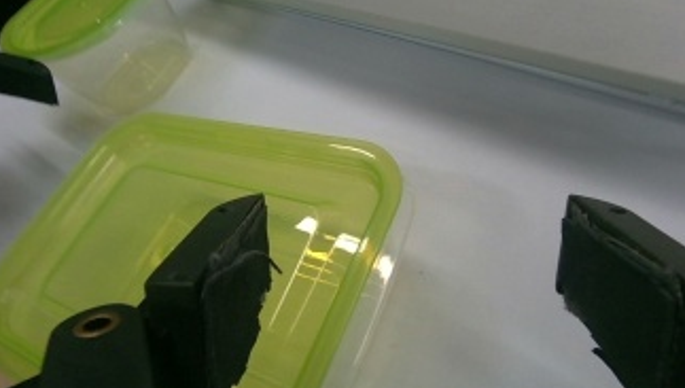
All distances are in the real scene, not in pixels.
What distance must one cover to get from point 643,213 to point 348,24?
0.193 m

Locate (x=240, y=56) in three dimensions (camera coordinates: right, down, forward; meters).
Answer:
(-0.066, -0.090, 0.306)

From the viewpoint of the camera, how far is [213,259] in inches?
3.10

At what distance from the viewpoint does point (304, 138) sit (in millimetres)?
228

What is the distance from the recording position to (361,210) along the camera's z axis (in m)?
0.204

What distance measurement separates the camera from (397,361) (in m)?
0.162

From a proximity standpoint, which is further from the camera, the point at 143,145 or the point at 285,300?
the point at 143,145

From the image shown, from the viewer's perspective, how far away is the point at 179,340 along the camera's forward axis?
0.240 ft

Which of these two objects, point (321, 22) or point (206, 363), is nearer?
point (206, 363)

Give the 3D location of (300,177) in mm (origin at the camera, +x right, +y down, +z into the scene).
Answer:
(-20, -8, 227)

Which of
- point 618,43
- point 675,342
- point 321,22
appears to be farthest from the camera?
point 321,22

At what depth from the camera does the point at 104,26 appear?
26.0 centimetres

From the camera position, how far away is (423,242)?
0.184 m

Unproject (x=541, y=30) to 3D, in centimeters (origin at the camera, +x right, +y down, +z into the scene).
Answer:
(9.1, -7.4, 20.4)

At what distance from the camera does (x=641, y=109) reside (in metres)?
0.180

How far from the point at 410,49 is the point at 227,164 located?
0.381ft

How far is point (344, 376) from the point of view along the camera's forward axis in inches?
6.56

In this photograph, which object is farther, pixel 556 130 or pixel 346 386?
pixel 556 130

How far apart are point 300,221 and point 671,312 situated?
0.538ft

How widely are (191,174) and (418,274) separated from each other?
5.49 inches

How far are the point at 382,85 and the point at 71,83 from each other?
19.1 centimetres

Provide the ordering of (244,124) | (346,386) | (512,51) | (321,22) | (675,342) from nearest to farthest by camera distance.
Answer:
(675,342)
(346,386)
(512,51)
(244,124)
(321,22)

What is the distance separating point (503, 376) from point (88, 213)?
22.8 centimetres
